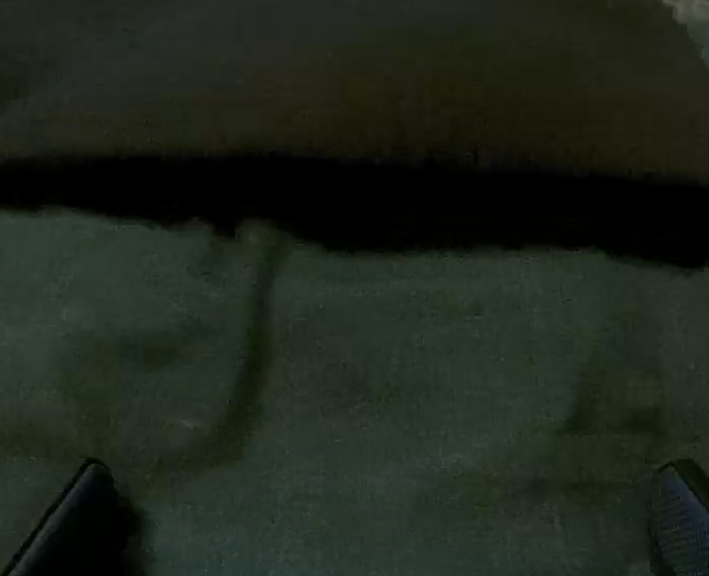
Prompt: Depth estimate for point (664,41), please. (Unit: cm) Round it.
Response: 15 cm

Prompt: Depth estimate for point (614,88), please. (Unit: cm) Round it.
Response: 14 cm

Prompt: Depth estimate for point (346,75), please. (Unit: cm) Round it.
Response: 14 cm

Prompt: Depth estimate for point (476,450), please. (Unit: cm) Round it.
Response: 11 cm

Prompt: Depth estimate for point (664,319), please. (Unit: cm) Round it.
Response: 12 cm

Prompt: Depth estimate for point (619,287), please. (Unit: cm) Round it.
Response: 13 cm

